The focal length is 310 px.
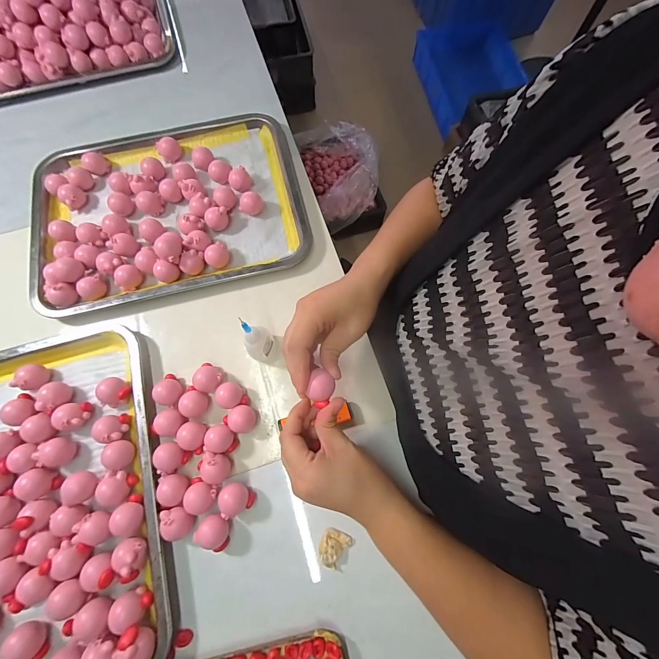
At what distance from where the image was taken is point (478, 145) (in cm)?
29.2

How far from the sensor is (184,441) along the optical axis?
32.9cm

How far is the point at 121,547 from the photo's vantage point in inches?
11.77

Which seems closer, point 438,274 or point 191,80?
point 438,274

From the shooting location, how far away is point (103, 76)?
0.508m

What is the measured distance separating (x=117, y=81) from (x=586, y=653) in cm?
86.7

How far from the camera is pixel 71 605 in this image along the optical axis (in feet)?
0.925

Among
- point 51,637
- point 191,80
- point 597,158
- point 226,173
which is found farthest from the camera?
point 191,80

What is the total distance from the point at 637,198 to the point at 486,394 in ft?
0.471

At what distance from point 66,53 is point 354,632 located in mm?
875

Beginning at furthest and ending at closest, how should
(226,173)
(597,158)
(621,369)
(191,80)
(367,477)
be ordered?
1. (191,80)
2. (226,173)
3. (367,477)
4. (597,158)
5. (621,369)

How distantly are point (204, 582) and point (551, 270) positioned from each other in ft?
1.380

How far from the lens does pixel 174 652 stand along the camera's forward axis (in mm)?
292

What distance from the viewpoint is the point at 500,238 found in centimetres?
22.8

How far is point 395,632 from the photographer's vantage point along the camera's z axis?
0.311 m

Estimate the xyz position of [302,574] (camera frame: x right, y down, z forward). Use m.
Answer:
(-0.027, 0.251, 0.316)

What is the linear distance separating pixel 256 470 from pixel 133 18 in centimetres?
73.7

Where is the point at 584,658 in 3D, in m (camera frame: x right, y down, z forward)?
(0.171, 0.221, 0.207)

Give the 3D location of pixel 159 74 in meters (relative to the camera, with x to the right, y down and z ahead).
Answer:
(-0.279, -0.419, 0.507)

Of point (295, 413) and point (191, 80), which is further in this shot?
point (191, 80)

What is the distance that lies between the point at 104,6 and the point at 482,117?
1372 millimetres

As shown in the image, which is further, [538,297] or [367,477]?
[367,477]

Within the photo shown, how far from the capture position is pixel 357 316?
28.1cm
